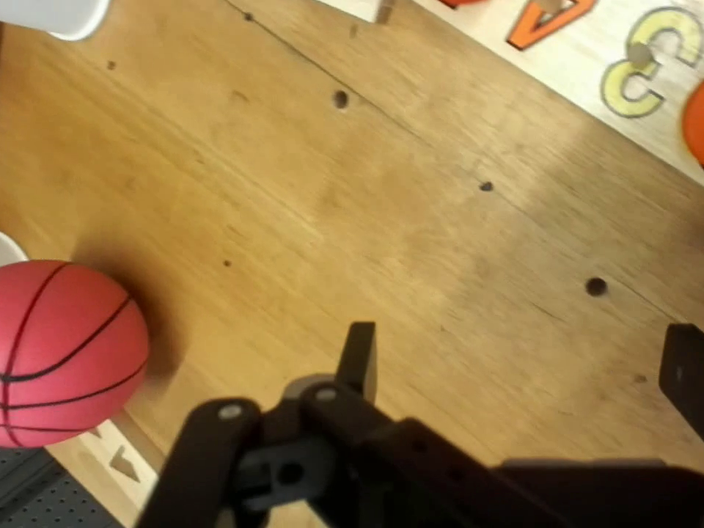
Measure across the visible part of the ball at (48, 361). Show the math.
Actual span ~ 11.1 cm
Edge pixels: (48, 260), (48, 445)
Span in pixels = 445 - 260 = 185 px
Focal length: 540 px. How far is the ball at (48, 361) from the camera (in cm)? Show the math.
Depth = focal length * actual span / span in pixels = 540 * 11.1 / 185 = 32.4 cm
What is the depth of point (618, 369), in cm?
25.6
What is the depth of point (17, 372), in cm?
29.5
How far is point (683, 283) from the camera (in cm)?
23.5
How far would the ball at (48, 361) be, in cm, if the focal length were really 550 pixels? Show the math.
Depth = focal length * actual span / span in pixels = 550 * 11.1 / 185 = 33.0 cm
